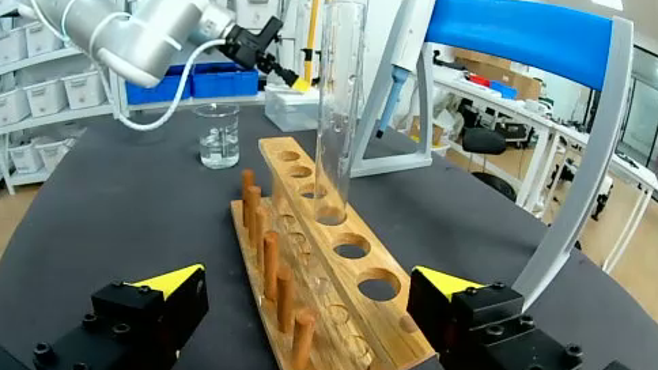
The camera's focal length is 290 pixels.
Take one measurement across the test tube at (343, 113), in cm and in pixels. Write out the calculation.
True size ≈ 2.0 cm
Opposite edges: (320, 112), (357, 114)
Size in the image = √((357 − 320)² + (114 − 112)²) = 37 px
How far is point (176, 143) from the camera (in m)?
0.475
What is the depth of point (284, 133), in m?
0.543
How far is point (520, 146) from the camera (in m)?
3.053
